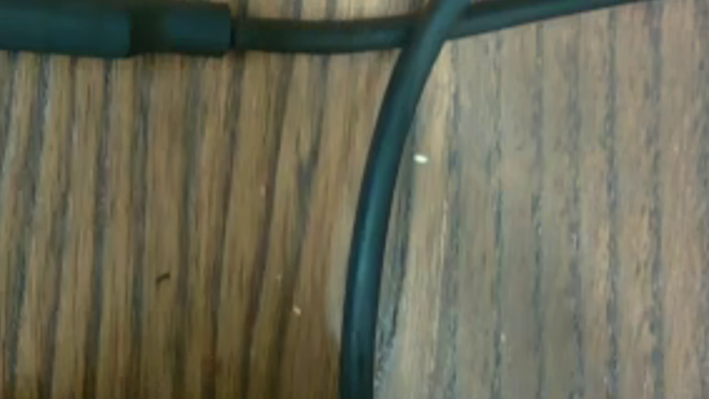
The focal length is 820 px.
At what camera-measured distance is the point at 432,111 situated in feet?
0.376

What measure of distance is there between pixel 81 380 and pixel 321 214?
0.039m

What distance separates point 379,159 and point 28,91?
0.152 feet

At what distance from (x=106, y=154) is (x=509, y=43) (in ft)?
0.186

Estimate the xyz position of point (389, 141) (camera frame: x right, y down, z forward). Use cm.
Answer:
(0.4, -0.8, 11.1)

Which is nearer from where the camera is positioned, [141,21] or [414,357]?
[141,21]

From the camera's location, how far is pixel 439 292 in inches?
4.66

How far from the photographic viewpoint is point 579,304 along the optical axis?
12.6 cm

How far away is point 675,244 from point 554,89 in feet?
0.101

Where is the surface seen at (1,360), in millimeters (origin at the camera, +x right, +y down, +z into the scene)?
(-45, 21, 98)

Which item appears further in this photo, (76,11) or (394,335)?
(394,335)

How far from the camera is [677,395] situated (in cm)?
13.5

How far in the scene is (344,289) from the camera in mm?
113

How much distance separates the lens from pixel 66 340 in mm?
101

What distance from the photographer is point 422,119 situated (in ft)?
0.375

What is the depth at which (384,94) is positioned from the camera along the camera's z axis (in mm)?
111

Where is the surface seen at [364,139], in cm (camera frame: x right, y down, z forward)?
(0.1, -0.8, 11.2)

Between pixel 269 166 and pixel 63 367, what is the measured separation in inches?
1.49

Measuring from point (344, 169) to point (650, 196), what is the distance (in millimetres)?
46

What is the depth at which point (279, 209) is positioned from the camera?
109mm
